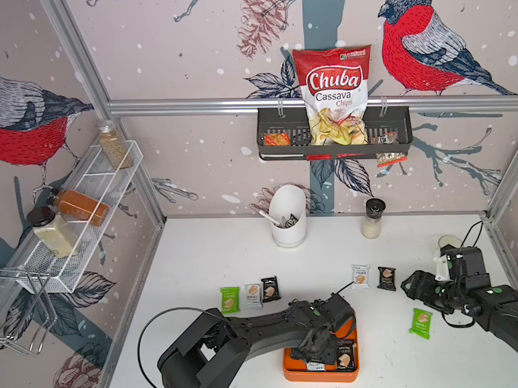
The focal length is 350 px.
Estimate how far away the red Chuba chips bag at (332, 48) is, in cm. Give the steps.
Endpoints: (292, 50), (371, 45)
Actual size ≈ 18.3 cm
Size in pixels = √((371 − 292)² + (50 − 45)²) = 79 px
Distance = focal length × actual size ÷ size in pixels = 350 × 18.3 ÷ 79 = 81.1 cm
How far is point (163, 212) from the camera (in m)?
1.248
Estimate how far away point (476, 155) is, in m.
1.122
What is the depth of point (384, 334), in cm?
94.5
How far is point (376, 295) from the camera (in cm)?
104.2
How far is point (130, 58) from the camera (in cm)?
88.8
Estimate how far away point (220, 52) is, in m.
0.872
